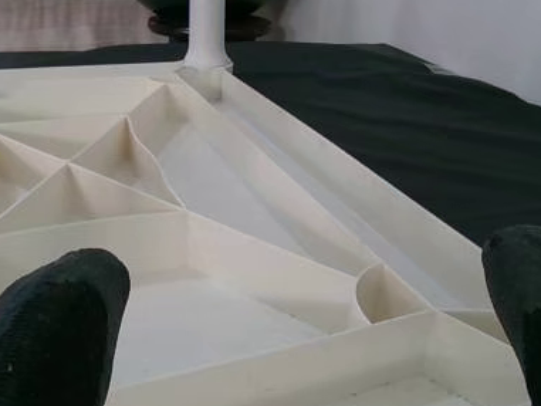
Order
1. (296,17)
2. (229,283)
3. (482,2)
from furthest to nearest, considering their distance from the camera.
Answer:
(296,17)
(482,2)
(229,283)

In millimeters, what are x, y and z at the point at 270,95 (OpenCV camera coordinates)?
(0, -113, 622)

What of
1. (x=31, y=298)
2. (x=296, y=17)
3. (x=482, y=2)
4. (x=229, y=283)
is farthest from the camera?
(x=296, y=17)

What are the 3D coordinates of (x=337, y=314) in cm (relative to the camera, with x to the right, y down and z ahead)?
(2.7, 4.6, 23.9)

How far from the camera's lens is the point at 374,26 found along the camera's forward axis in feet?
2.97

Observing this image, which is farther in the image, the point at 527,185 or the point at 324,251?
the point at 527,185

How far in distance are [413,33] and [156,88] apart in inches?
18.42

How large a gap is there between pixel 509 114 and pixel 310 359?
480 millimetres

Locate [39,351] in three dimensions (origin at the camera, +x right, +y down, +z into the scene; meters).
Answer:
(-0.028, 0.018, 0.070)

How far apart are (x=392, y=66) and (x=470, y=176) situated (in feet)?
1.13

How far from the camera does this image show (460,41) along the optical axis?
2.445 ft

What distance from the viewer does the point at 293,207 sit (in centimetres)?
32.9

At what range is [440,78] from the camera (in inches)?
27.15

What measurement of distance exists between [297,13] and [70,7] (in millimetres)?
474

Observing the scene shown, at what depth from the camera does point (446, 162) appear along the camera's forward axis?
1.567 ft

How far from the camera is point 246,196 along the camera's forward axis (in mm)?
367

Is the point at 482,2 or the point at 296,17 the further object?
the point at 296,17

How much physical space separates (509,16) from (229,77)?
33.8cm

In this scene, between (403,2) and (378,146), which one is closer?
(378,146)

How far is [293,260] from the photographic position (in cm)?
24.7

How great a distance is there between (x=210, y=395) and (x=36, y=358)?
0.422 ft

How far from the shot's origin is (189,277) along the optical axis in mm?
277

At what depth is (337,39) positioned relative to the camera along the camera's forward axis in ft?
3.30
